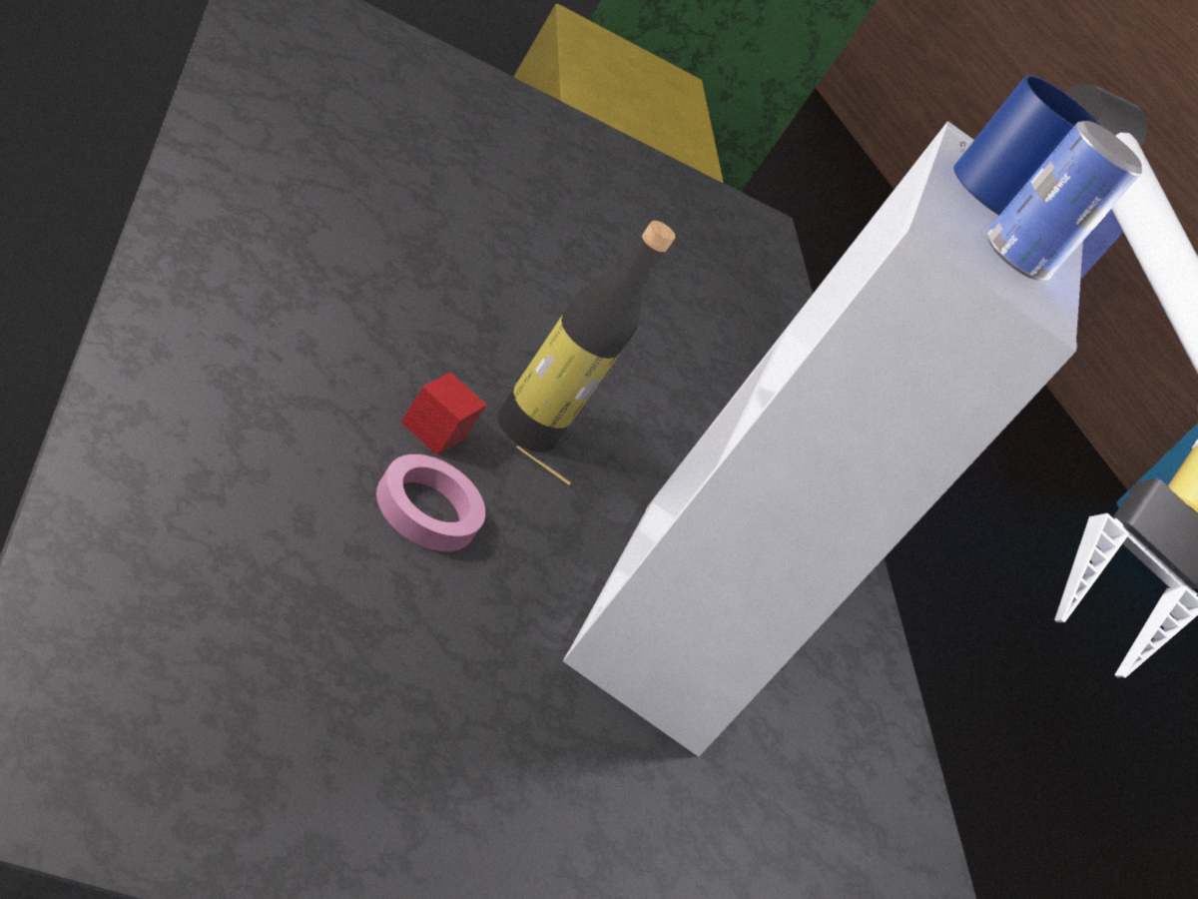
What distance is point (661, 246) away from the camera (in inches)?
62.89

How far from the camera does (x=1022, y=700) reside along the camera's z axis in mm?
3214

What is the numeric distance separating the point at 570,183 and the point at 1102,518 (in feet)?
3.287

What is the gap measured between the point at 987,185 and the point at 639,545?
0.563 metres

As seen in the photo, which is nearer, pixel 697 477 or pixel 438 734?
pixel 438 734

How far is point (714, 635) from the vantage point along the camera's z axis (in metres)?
1.442

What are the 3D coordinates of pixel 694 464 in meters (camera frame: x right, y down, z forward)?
(0.107, 0.017, 1.720)

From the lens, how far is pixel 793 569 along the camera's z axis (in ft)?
4.539

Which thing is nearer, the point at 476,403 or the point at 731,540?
the point at 731,540

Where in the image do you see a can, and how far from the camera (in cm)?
(1064, 201), 123.6 cm

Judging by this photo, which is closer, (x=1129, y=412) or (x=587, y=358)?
(x=587, y=358)

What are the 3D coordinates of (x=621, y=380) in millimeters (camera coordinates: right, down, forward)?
(29, -88, 1950)

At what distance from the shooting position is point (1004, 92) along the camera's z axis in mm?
4753

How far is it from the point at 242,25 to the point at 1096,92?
1.132 metres

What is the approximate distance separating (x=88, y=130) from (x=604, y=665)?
6.275 ft

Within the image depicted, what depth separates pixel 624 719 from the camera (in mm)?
1496

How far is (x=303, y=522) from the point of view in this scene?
145.7 centimetres

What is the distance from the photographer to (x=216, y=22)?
6.764 ft
